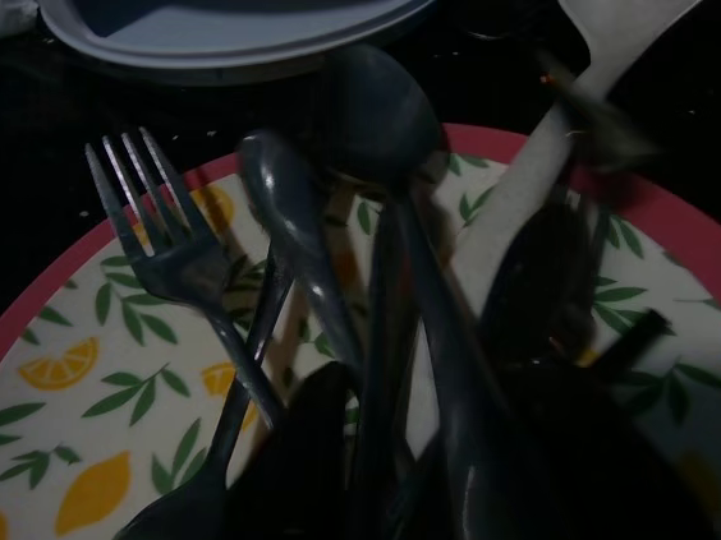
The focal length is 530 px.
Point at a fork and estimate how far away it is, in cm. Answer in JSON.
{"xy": [186, 271], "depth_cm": 13.0}
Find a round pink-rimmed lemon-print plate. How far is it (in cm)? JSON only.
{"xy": [102, 379], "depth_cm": 13.8}
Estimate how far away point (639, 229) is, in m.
0.14
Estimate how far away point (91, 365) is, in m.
0.14
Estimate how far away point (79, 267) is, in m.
0.16
